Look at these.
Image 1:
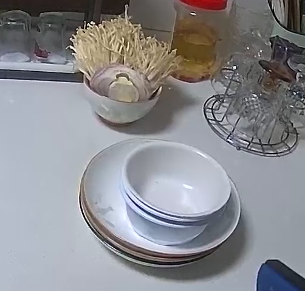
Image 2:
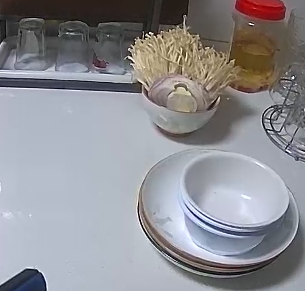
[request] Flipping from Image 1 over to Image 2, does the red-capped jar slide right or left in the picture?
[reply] right
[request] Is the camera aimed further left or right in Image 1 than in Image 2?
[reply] right
